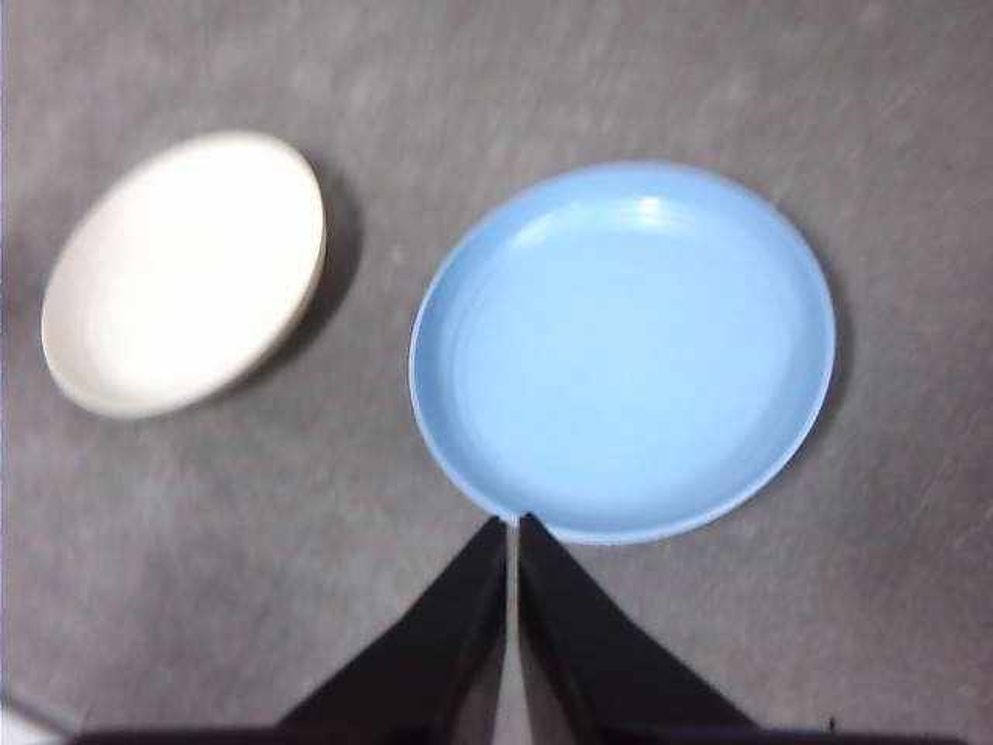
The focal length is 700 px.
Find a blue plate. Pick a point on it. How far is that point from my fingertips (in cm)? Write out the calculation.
Where the fingertips would meet: pixel (514, 538), depth ≈ 12.3 cm
Blue plate: pixel (622, 345), depth ≈ 35.1 cm
Forward = object depth - fingertip depth = 35.1 - 12.3 = 22.8 cm
Right of the fingertips ≈ 5.6 cm
Down from the fingertips ≈ -4.2 cm
Total distance = √(forward² + right² + down²) = √(22.8² + 5.6² + (-4.2)²) = 23.9 cm
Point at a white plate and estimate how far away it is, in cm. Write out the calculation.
Location: (188, 270)
Edge pixels: (66, 394), (301, 159)
Size in pixels = √((301 - 66)² + (394 - 159)²) = 332 px
Physical size ≈ 19.6 cm
Depth = focal length × physical size / size in pixels = 700 × 19.6 / 332 = 41.3 cm
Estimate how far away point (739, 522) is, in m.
0.307
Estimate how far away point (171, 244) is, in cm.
46.5
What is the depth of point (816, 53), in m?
0.402
